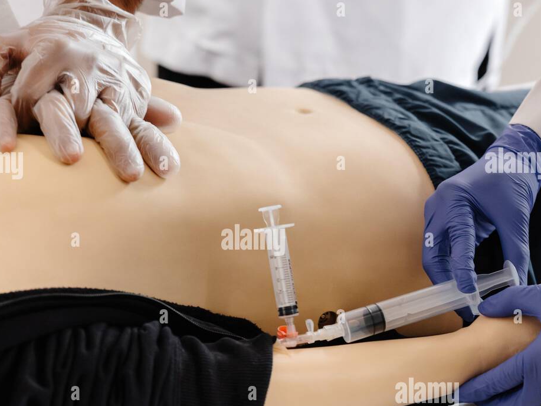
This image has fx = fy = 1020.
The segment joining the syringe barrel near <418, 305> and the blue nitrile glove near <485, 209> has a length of 10.4 cm.
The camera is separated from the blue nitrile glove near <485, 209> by 83.6 cm.
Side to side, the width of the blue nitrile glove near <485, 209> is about 8.2 cm.
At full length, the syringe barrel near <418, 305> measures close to 14.3 cm.
